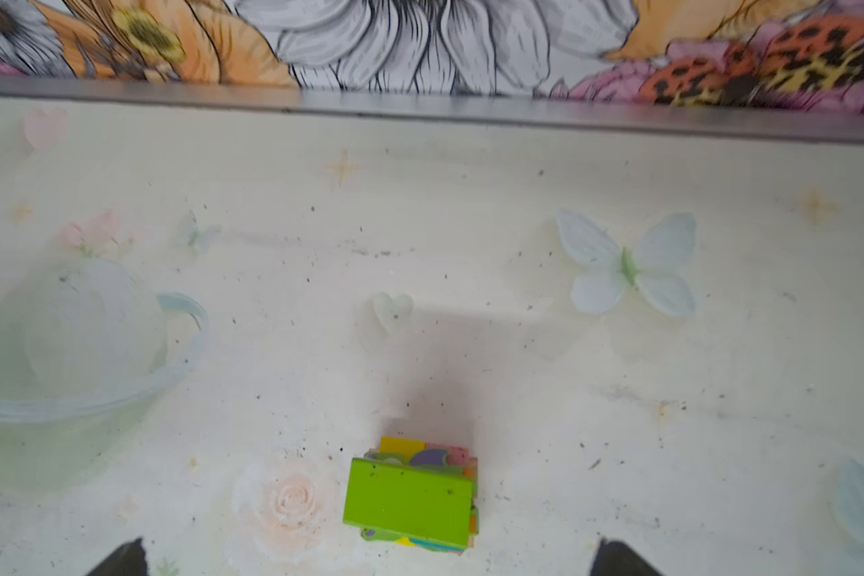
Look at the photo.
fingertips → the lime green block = 133 mm
